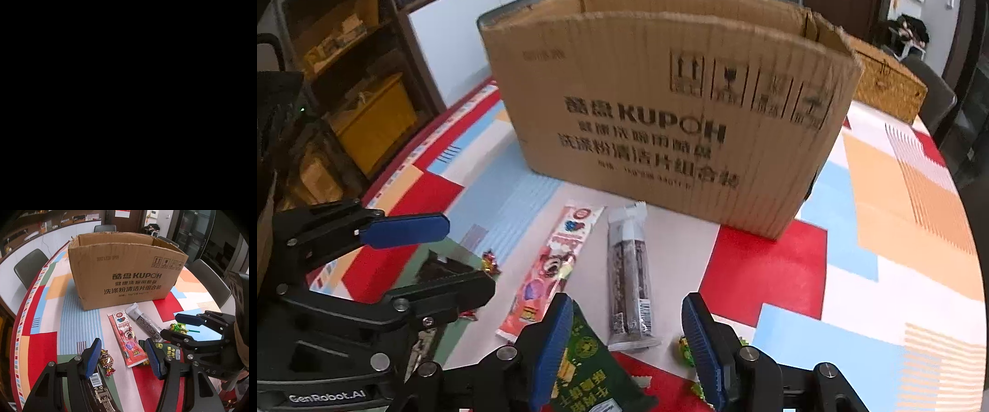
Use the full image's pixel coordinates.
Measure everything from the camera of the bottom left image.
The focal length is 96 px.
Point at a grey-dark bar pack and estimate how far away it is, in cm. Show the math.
Position in the image: (144, 321)
Endpoints: (129, 306), (161, 338)
Size in the image = √((161 - 129)² + (338 - 306)²) = 45 px
True size ≈ 10.2 cm
Distance from the camera = focal length · true size / size in the image = 96 · 10.2 / 45 = 21.8 cm
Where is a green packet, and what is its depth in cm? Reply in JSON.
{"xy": [169, 349], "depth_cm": 15.8}
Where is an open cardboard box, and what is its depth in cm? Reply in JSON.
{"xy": [124, 272], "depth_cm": 15.2}
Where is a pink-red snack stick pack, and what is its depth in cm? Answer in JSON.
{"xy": [126, 339], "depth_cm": 17.8}
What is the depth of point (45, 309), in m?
0.207
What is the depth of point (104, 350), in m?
0.169
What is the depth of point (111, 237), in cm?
19.5
